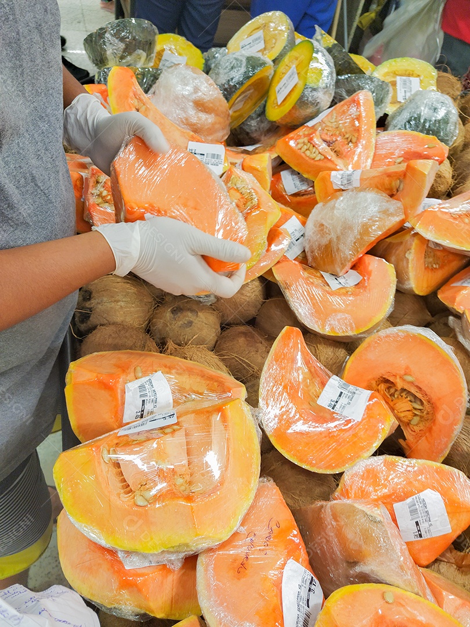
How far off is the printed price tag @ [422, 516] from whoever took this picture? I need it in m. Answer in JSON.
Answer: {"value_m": 0.622}
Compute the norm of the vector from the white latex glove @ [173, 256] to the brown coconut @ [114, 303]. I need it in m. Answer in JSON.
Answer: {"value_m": 0.155}
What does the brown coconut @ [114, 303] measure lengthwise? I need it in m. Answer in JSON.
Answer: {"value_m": 0.112}
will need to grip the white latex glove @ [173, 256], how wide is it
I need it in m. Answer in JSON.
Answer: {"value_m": 0.087}
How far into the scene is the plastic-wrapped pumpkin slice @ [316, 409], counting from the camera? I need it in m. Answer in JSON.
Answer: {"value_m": 0.734}
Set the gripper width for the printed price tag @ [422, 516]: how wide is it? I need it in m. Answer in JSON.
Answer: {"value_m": 0.055}
